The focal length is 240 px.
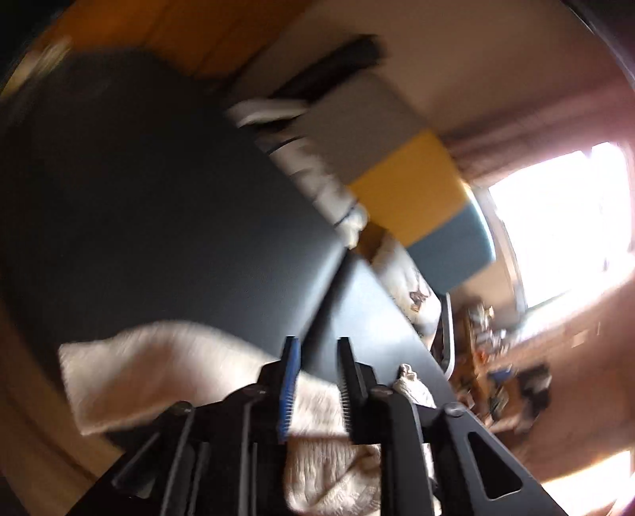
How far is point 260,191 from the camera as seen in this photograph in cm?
42.5

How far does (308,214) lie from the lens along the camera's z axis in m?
0.512

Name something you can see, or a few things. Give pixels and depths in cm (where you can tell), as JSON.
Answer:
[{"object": "cluttered shelf", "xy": [488, 357], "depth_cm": 129.8}, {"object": "table", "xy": [158, 199], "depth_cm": 27.0}, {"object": "bright window", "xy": [564, 222]}, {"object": "sweater", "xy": [158, 373]}]

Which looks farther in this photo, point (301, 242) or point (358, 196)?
point (358, 196)

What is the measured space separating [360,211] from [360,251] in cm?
17.0

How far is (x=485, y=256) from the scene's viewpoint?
101.1 centimetres

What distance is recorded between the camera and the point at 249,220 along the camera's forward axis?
1.244 ft

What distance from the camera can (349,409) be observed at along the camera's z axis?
0.078 m

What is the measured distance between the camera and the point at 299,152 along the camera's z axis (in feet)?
2.574

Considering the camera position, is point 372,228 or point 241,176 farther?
point 372,228

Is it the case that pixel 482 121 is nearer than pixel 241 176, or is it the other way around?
pixel 241 176

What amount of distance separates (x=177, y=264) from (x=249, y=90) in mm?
1317

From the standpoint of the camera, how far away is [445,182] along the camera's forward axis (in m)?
0.873

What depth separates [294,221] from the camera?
461 mm

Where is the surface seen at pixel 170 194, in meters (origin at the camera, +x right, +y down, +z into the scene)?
(-0.208, -0.115, 0.287)

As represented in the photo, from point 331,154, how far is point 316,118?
0.554ft

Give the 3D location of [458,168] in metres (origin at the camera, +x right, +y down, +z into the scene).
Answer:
(0.657, -0.499, 0.920)

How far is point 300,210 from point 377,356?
0.341 metres
